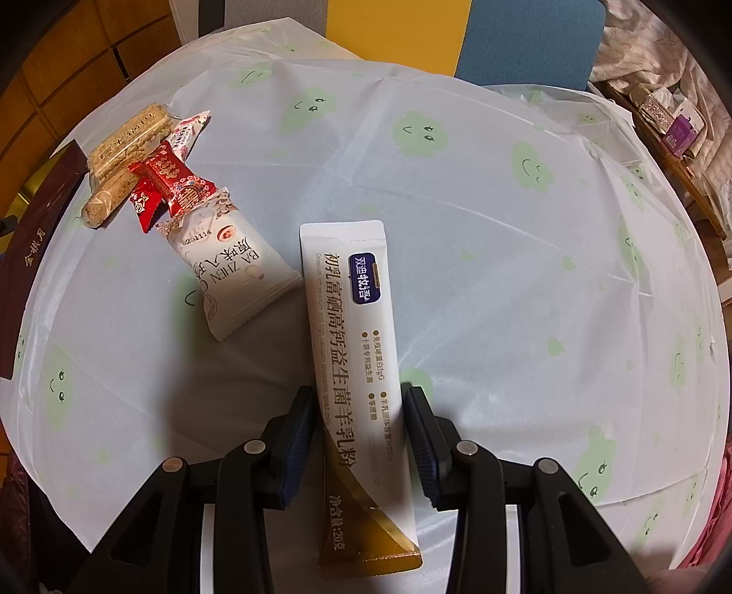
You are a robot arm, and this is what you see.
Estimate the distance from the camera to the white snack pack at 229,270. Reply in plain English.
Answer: Close to 0.12m.
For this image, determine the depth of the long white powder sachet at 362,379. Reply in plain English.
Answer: Roughly 0.11m.
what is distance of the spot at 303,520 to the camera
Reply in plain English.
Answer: About 0.10m.
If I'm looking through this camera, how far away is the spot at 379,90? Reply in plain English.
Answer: Depth: 0.19m.
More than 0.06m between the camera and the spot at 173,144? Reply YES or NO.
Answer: YES
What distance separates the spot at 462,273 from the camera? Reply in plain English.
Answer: Somewhere near 0.14m.
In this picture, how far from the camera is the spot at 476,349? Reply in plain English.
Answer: Roughly 0.13m from the viewpoint.
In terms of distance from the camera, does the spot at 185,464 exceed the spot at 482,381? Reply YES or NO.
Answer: NO
